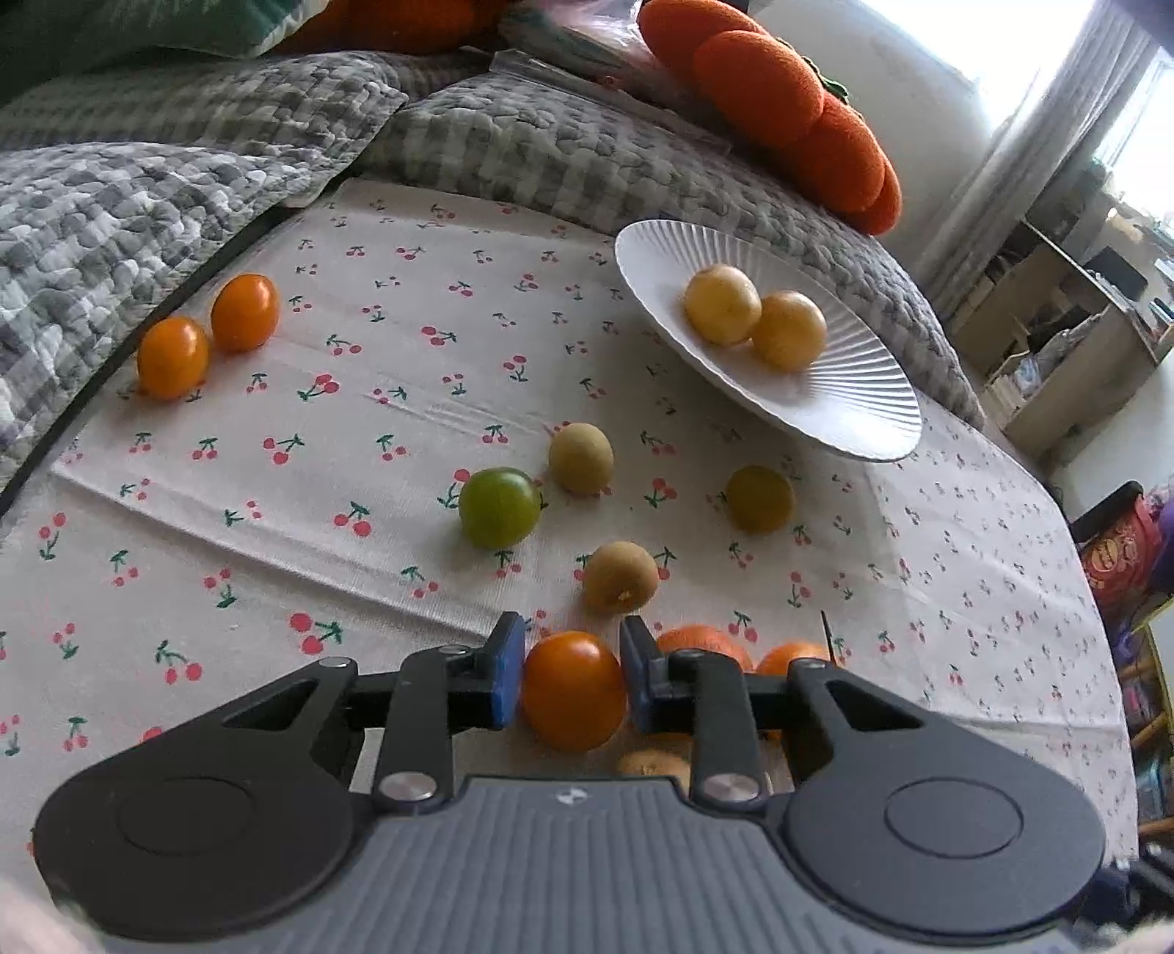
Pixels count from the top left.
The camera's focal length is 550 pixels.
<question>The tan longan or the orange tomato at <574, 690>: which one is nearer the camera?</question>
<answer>The orange tomato.</answer>
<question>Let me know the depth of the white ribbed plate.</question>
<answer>308 mm.</answer>
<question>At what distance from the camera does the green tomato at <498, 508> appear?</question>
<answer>180 mm.</answer>
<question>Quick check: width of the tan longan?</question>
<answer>26 mm.</answer>
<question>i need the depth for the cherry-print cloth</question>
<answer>184 mm.</answer>
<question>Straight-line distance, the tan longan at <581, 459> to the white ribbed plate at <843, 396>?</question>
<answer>200 mm.</answer>
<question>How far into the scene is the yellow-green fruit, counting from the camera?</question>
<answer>229 mm.</answer>
